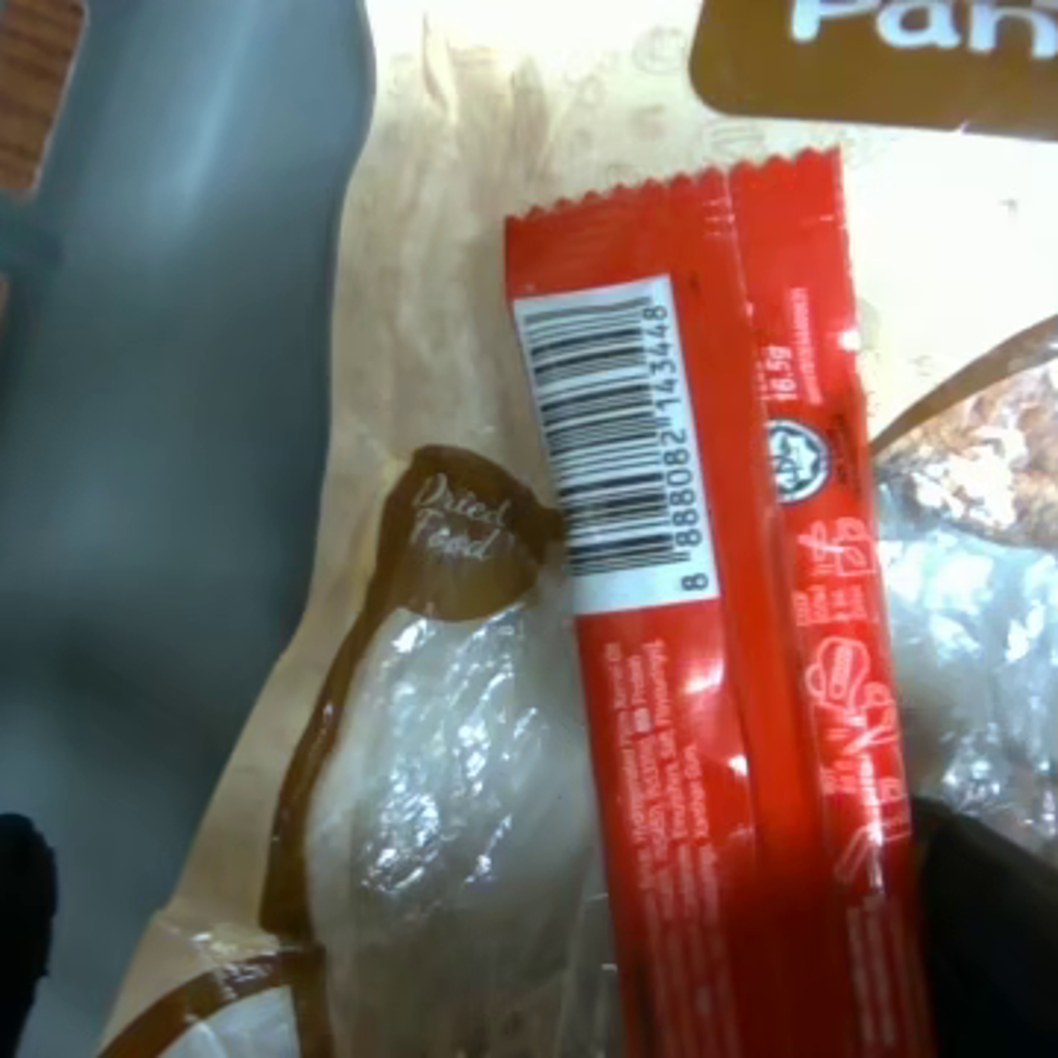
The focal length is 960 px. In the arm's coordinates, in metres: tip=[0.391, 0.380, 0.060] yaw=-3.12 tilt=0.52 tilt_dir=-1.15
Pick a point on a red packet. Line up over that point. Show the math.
Red packet: at (750, 983)
Going straight down, the gripper lands at: (474, 853)
Error right in the picture ≈ 0.028 m
Error up in the picture ≈ -0.007 m
Picture right, in the arm's axes = (cos(yaw), sin(yaw)) = (cos(-3.12), sin(-3.12)) = (-1.000, -0.022)
Picture up, in the arm's axes = (-sin(yaw), cos(yaw)) = (0.022, -1.000)
Move = error right * picture right + error up * picture up = 0.028 * (-1.000, -0.022) + (-0.007) * (0.022, -1.000) = (-0.028, 0.006) m
Target = tip + move = (0.391, 0.380) + (-0.028, 0.006) = (0.363, 0.386) m
Distance to move = sqrt((-0.028)^2 + 0.006^2) = 0.029 m
Already lined up (within 0.02 m)? 0.029 >= 0.02, so no
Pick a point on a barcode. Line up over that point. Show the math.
Barcode: at (601, 339)
Going straight down, the gripper lands at: (474, 853)
Error right in the picture ≈ 0.014 m
Error up in the picture ≈ 0.051 m
Picture right, in the arm's axes = (cos(yaw), sin(yaw)) = (cos(-3.12), sin(-3.12)) = (-1.000, -0.022)
Picture up, in the arm's axes = (-sin(yaw), cos(yaw)) = (0.022, -1.000)
Move = error right * picture right + error up * picture up = 0.014 * (-1.000, -0.022) + 0.051 * (0.022, -1.000) = (-0.013, -0.051) m
Target = tip + move = (0.391, 0.380) + (-0.013, -0.051) = (0.378, 0.329) m
Distance to move = sqrt((-0.013)^2 + (-0.051)^2) = 0.053 m
Already lined up (within 0.02 m)? 0.053 >= 0.02, so no
